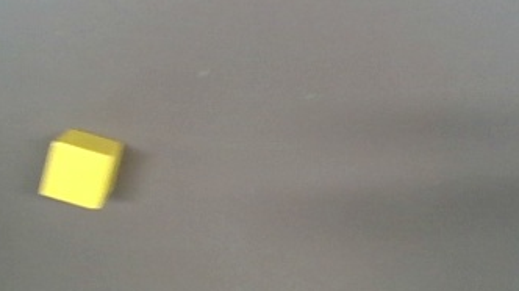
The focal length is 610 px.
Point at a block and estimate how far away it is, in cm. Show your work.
Location: (78, 169)
Edges: (70, 204), (91, 134)
Size in pixels = √((91 − 70)² + (204 − 134)²) = 73 px
Actual size ≈ 6.4 cm
Depth = focal length × actual size / size in pixels = 610 × 6.4 / 73 = 53.5 cm
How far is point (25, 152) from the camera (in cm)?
55.2
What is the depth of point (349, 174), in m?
0.560
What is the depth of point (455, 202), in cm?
56.7
